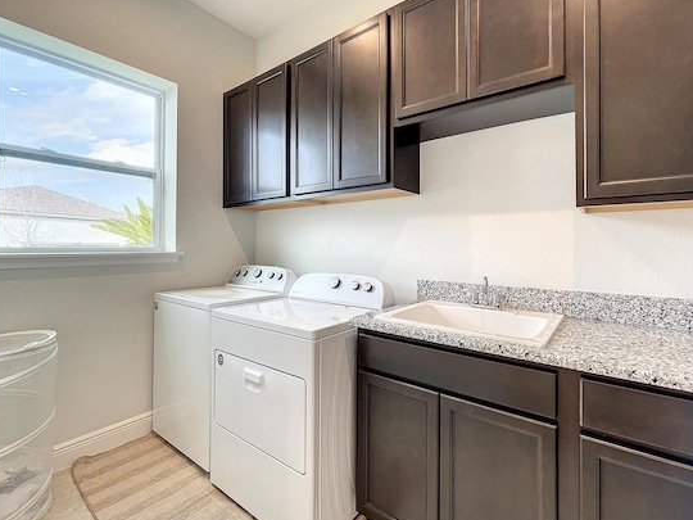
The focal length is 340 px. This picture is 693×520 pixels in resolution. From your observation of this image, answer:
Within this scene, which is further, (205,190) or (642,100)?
(205,190)

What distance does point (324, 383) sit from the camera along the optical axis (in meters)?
1.36

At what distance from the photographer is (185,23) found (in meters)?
2.34

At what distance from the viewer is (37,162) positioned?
6.20ft

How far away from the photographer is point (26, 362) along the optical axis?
1.52 meters

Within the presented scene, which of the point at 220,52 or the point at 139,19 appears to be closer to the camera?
the point at 139,19

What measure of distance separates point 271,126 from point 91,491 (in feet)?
7.24

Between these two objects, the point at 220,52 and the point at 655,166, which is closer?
the point at 655,166

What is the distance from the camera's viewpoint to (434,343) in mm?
1219

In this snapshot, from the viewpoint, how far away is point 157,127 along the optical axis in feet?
7.85

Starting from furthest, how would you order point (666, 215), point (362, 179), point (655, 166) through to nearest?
point (362, 179), point (666, 215), point (655, 166)

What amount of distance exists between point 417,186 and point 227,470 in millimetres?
1742

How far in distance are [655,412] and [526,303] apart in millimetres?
743

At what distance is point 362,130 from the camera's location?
5.62ft

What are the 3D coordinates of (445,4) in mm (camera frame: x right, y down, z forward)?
(436, -1118, 1396)

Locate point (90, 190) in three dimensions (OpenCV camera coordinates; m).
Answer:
(-1.57, -0.43, 2.10)

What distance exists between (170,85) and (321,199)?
1373mm

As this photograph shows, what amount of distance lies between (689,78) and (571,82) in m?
0.31

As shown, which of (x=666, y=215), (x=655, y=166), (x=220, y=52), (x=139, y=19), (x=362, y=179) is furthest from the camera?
(x=220, y=52)

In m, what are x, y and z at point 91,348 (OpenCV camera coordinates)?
(-1.47, 0.50, 2.02)

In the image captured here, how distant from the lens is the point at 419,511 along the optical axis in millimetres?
1293

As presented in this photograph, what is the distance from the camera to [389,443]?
1375 millimetres

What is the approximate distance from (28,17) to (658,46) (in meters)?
2.79
